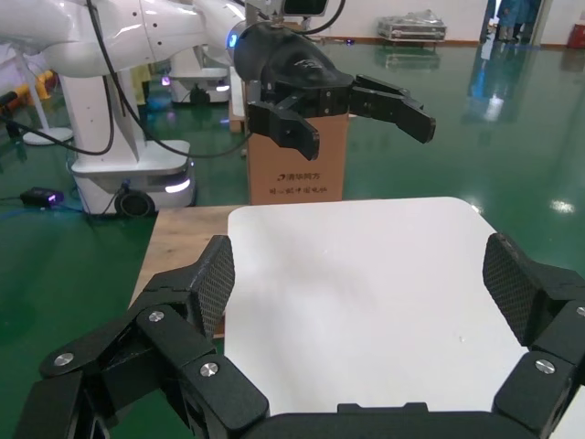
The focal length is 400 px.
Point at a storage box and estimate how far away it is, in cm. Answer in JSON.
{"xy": [290, 178], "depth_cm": 191.0}
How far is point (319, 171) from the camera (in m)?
1.883
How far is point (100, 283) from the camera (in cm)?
204.6
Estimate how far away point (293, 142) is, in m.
0.314
